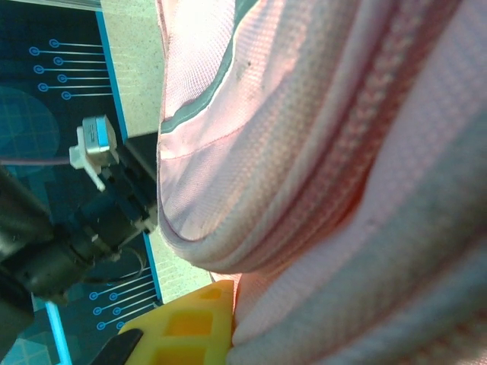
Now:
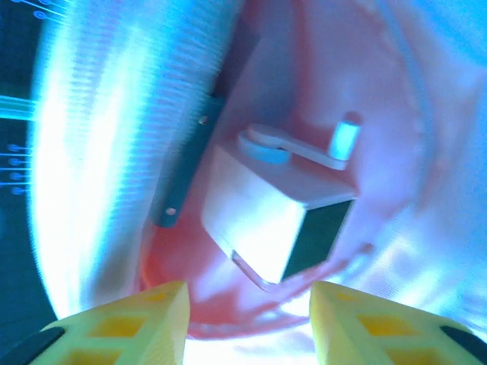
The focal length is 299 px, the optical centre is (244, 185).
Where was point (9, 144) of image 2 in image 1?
[48, 38]
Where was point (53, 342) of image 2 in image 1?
on the gripper
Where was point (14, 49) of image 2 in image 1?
out of view
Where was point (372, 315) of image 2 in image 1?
on the gripper
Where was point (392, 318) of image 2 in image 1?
on the gripper
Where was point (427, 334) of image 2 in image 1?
on the gripper
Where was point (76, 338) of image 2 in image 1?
on the gripper
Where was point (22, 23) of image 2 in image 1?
out of view
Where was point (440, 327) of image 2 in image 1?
on the gripper
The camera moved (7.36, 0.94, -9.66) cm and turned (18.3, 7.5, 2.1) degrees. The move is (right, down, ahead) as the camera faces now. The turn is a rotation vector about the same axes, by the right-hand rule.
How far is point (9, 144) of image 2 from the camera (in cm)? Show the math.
Same point in image 1: (48, 38)
Lens distortion: small
Corrected for the turn = (48, 38) rotated by (-18.3, -7.5, -2.1) degrees = (6, 143)
Parallax in x = 6 − 9 = -3 px, too small to triangulate
Depth by eye ≈ 73.1 cm
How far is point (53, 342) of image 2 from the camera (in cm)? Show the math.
Same point in image 1: it moves with the camera, so can't triangulate
Depth by eye ≈ 5.8 cm
